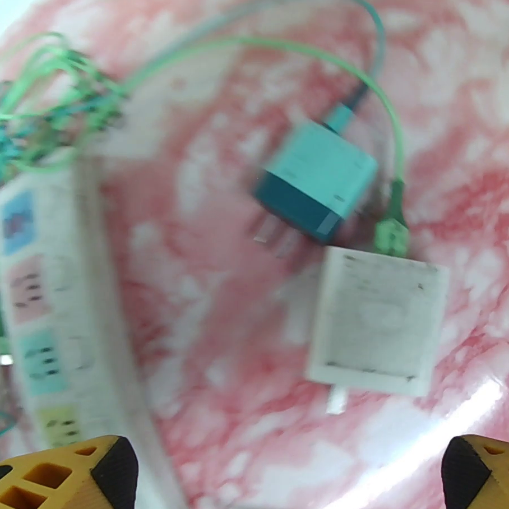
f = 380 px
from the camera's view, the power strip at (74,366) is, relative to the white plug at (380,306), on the left.
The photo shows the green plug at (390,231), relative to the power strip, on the right.
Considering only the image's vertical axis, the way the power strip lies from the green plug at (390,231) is down.
